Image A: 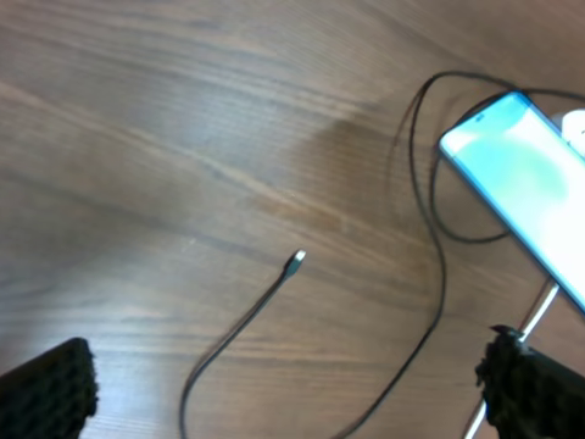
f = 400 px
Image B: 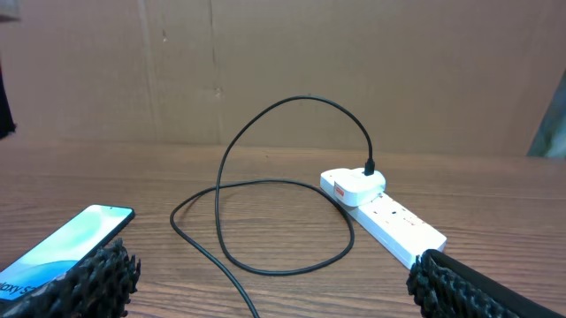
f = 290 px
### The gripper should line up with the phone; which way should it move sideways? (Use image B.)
left

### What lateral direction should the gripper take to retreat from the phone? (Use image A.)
left

